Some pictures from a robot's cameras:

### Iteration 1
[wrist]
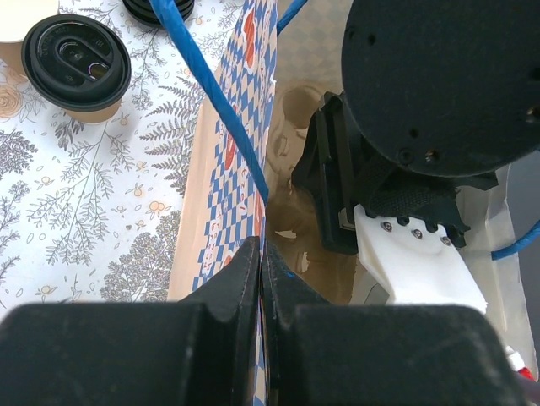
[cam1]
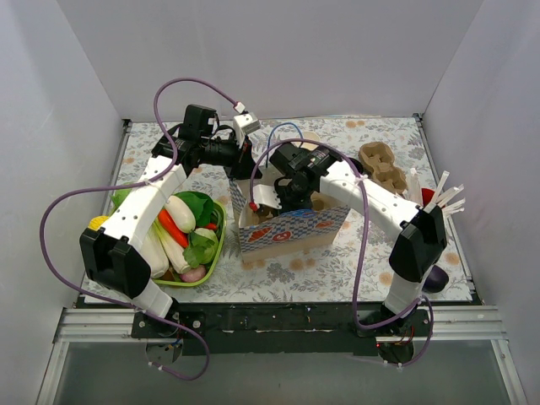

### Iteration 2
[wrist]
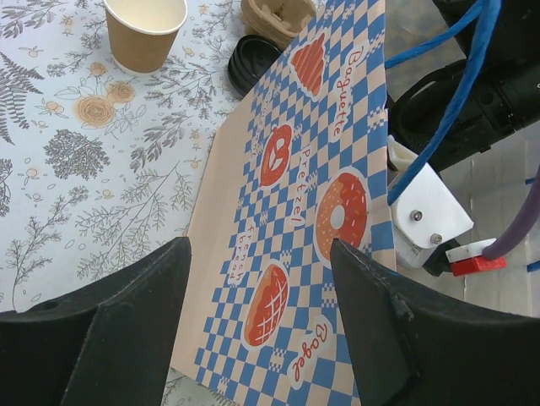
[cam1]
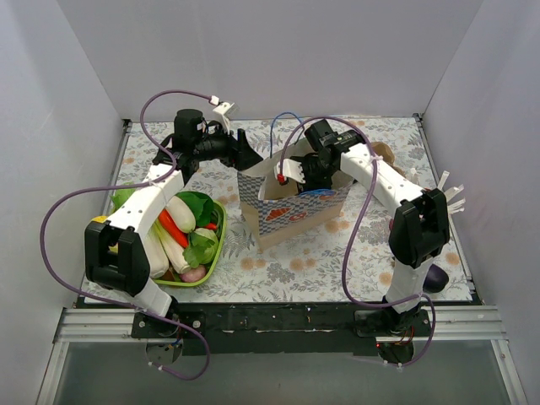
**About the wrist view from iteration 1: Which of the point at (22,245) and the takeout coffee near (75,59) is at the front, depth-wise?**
the takeout coffee near (75,59)

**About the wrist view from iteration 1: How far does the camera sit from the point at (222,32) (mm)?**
455 mm

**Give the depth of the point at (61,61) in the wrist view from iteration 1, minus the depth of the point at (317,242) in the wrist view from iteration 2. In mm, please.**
95 mm

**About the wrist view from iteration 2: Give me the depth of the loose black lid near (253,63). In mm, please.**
467 mm

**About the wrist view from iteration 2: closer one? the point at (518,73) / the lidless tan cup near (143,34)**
the point at (518,73)

